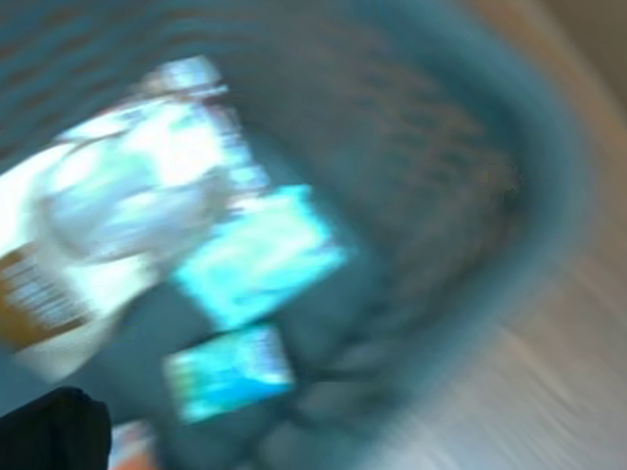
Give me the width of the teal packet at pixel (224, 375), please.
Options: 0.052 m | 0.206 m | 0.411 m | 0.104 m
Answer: 0.052 m
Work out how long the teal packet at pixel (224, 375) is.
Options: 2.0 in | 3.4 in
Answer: 3.4 in
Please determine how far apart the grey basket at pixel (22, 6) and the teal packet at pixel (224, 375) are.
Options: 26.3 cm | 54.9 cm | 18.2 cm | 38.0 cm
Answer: 26.3 cm
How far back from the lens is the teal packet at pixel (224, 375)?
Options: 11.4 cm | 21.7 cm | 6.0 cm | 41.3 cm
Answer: 41.3 cm
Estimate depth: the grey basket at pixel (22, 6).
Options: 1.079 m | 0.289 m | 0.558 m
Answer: 0.289 m
